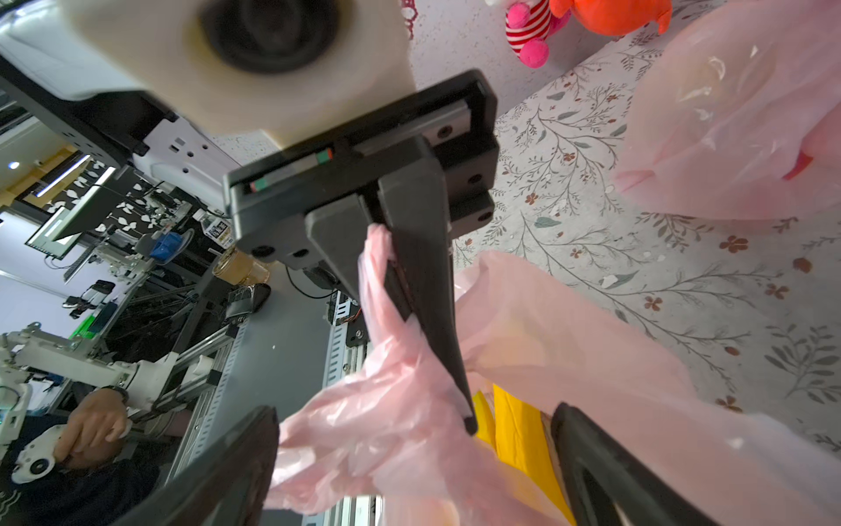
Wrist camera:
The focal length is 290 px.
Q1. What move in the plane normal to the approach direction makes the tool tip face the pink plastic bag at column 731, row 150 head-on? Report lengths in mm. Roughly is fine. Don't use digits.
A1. right: two hundred thirty-four millimetres and up: fifty-seven millimetres

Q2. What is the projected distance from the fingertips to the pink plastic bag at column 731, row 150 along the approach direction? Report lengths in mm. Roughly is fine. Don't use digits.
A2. one hundred sixty-nine millimetres

